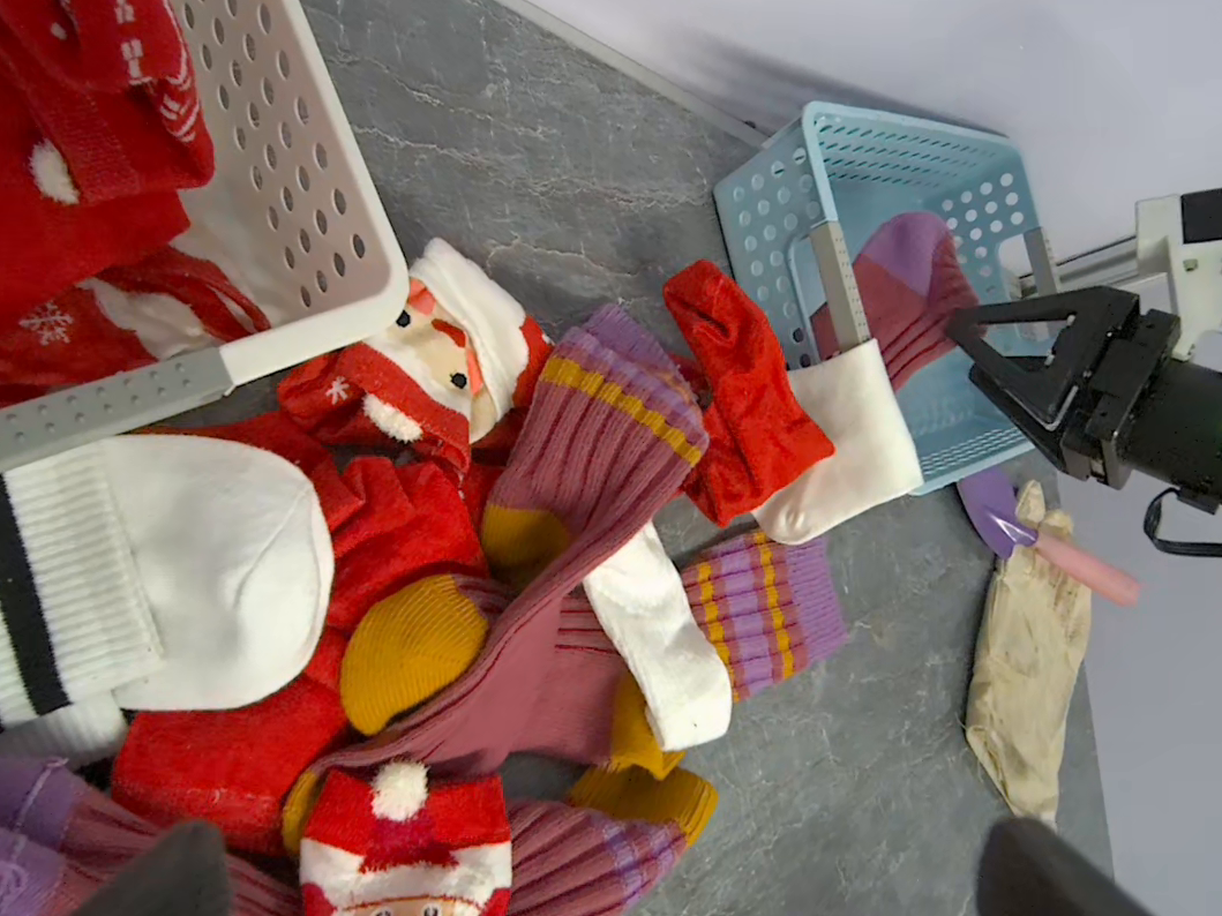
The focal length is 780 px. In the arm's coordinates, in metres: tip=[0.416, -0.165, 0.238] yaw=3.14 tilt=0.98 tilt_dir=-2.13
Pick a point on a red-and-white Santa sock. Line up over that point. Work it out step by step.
Red-and-white Santa sock: pixel (399, 915)
Spot straight below the gripper: (197, 769)
Gap right in the image ~ 0.064 m
Gap up in the image ~ -0.044 m
Image right, in the arm's axes = (cos(yaw), sin(yaw)) = (cos(3.14), sin(3.14)) = (-1.000, 0.002)
Image up, in the arm's axes = (-sin(yaw), cos(yaw)) = (-0.002, -1.000)
Move = gap right * image right + gap up * image up = 0.064 * (-1.000, 0.002) + (-0.044) * (-0.002, -1.000) = (-0.064, 0.044) m
Goal = tip + move = (0.416, -0.165) + (-0.064, 0.044) = (0.352, -0.121) m
Distance to move = sqrt((-0.064)**2 + 0.044**2) = 0.078 m
Lined up before moving (within 0.02 m)? 0.078 >= 0.02, so no
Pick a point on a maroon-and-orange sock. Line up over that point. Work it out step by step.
Maroon-and-orange sock: pixel (548, 683)
Spot straight below the gripper: (197, 769)
Gap right in the image ~ 0.140 m
Gap up in the image ~ 0.024 m
Image right, in the arm's axes = (cos(yaw), sin(yaw)) = (cos(3.14), sin(3.14)) = (-1.000, 0.002)
Image up, in the arm's axes = (-sin(yaw), cos(yaw)) = (-0.002, -1.000)
Move = gap right * image right + gap up * image up = 0.140 * (-1.000, 0.002) + 0.024 * (-0.002, -1.000) = (-0.140, -0.024) m
Goal = tip + move = (0.416, -0.165) + (-0.140, -0.024) = (0.276, -0.189) m
Distance to move = sqrt((-0.140)**2 + (-0.024)**2) = 0.142 m
Lined up before moving (within 0.02 m)? 0.142 >= 0.02, so no
